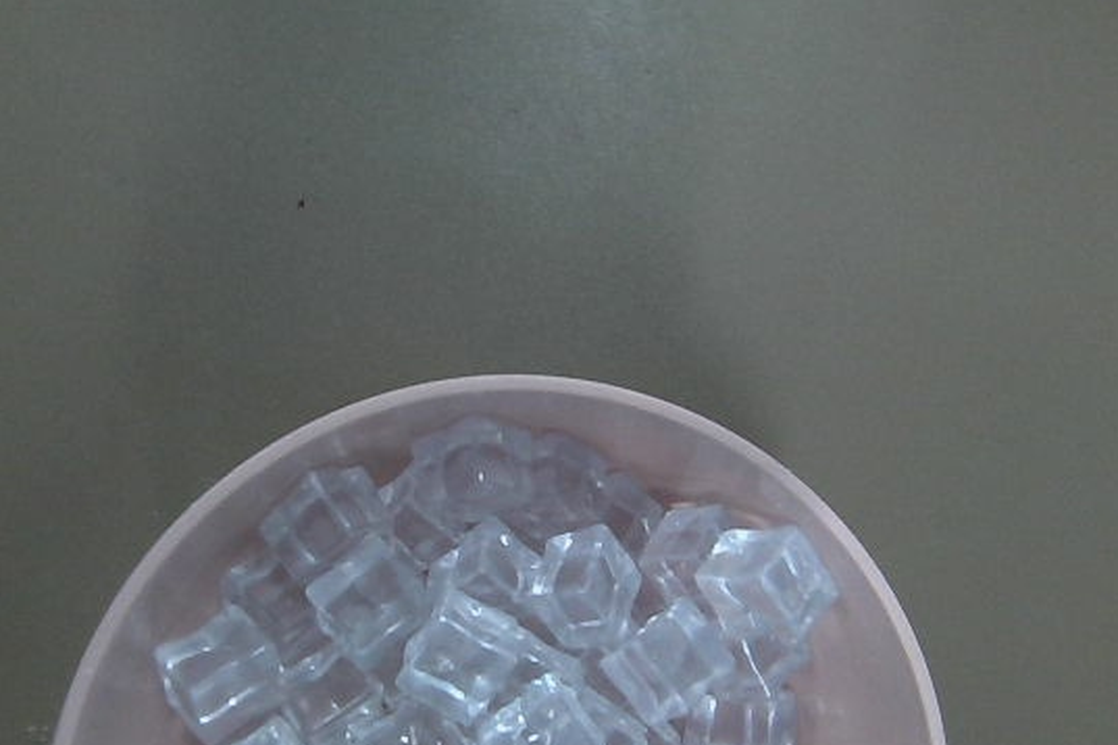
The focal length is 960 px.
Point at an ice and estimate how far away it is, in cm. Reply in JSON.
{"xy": [221, 669], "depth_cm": 23.7}
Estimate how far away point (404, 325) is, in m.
0.30
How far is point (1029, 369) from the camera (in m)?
0.32
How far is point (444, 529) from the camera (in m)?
0.25
